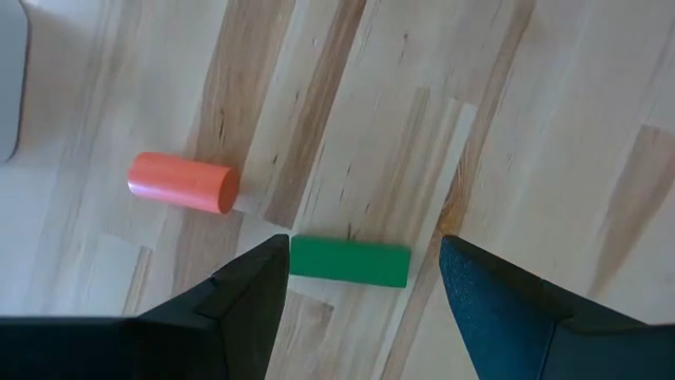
- From this photo, how wide is the red cylinder at (181, 182)?
- Roughly 1.2 in.
- What's the depth of the green bar at (350, 262) in this frame?
- Roughly 8.4 in.
